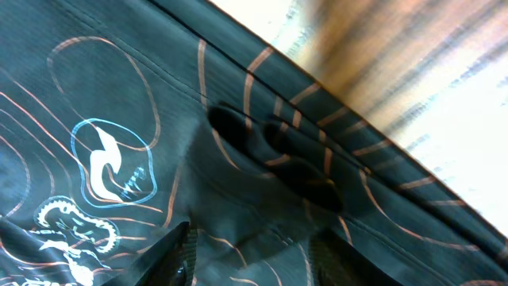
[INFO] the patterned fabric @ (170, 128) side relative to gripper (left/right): Left.
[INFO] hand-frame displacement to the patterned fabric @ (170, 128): Left by 0.029 m / up by 0.038 m / forward by 0.013 m.
